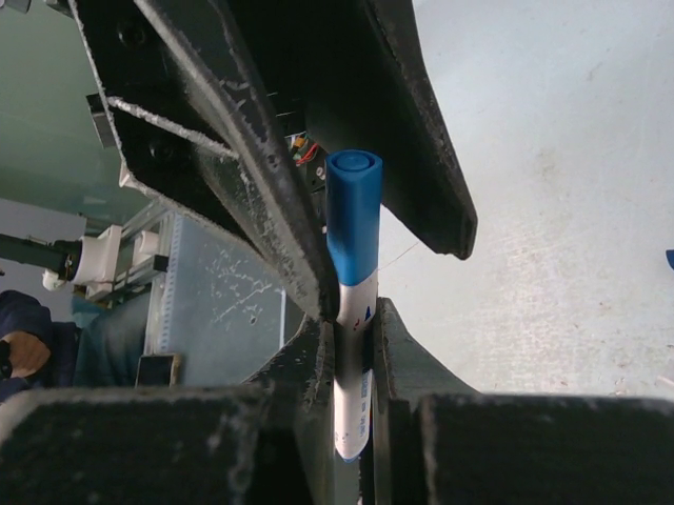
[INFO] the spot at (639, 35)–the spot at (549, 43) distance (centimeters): 6.2
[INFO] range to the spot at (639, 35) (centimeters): 27.2
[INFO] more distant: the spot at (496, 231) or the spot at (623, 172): spot at (496, 231)
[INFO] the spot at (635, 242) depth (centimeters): 25.2
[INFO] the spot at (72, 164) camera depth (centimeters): 177.7
